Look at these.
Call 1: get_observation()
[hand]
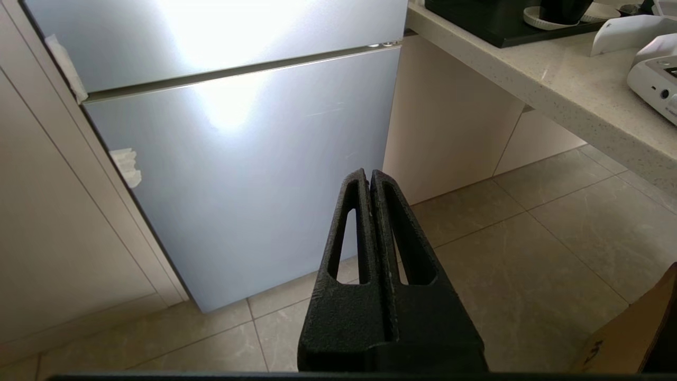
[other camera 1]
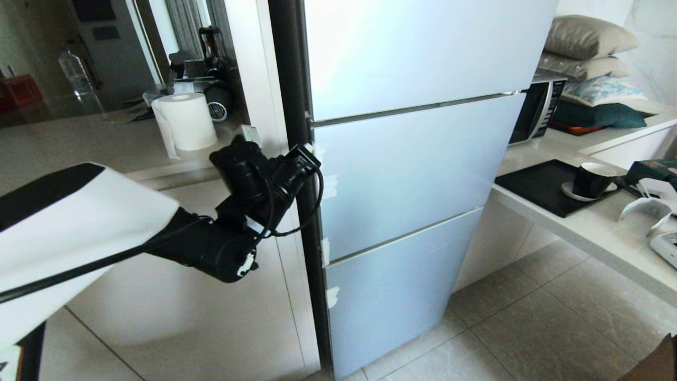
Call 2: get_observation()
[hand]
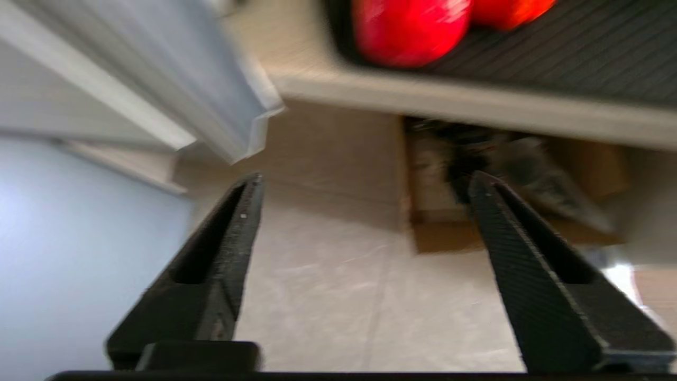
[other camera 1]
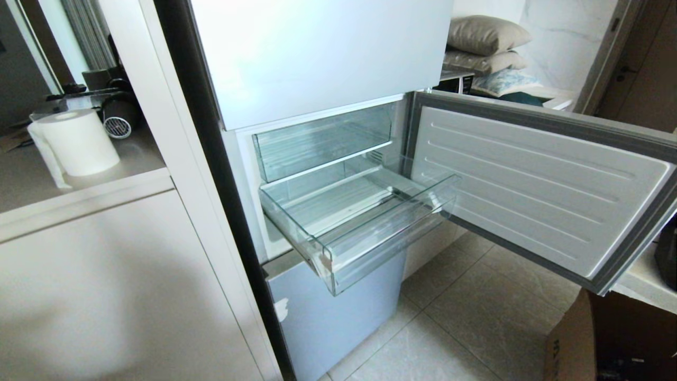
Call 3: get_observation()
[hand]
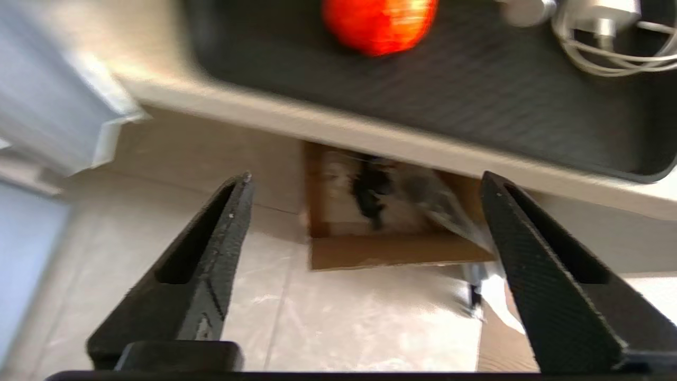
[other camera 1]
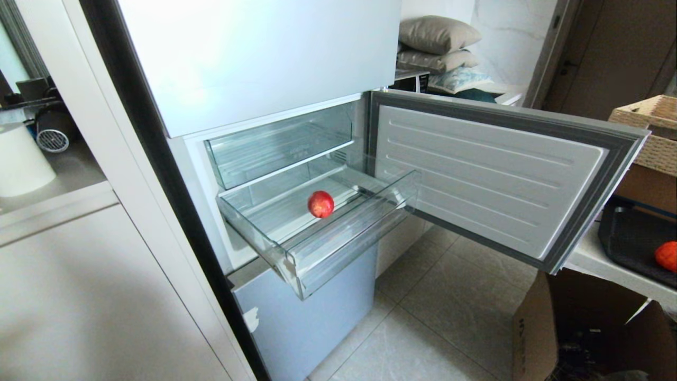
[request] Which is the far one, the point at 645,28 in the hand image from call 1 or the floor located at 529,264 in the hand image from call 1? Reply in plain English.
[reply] The floor located at 529,264 in the hand image from call 1 is further away.
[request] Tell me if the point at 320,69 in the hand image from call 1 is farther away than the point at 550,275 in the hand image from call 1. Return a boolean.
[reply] False
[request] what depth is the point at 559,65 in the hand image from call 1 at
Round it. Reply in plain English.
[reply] 22 inches from the camera.
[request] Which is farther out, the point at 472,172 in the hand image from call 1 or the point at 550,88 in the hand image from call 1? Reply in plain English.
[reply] The farther one is the point at 472,172 in the hand image from call 1.
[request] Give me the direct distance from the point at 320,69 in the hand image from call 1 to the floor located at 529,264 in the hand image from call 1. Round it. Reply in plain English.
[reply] 42 inches
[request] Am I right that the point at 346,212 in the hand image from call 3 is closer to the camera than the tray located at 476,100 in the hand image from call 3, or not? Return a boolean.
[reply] False
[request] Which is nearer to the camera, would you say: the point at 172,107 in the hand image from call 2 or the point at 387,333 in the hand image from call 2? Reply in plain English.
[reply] Closer: the point at 172,107 in the hand image from call 2
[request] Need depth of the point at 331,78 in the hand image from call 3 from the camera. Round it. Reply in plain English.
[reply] Looks like 12 inches.
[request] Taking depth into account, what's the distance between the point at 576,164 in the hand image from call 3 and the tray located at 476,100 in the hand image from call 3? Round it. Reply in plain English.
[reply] Somewhere around 4 inches.
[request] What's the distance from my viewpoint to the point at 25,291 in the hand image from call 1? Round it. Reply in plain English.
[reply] I'd say 33 inches.
